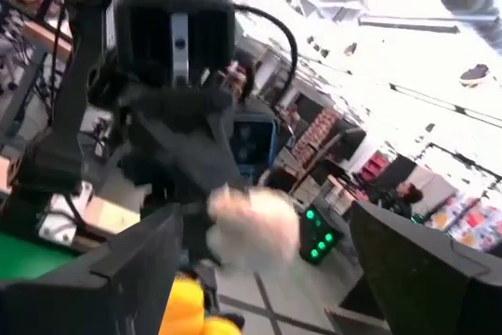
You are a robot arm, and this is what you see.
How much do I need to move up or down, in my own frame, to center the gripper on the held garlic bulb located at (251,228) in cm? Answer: Estimate: 1.2 centimetres down.
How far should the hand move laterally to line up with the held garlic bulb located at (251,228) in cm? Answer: Around 0.2 centimetres left.
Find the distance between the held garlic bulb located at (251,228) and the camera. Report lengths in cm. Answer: Approximately 12.4 centimetres.
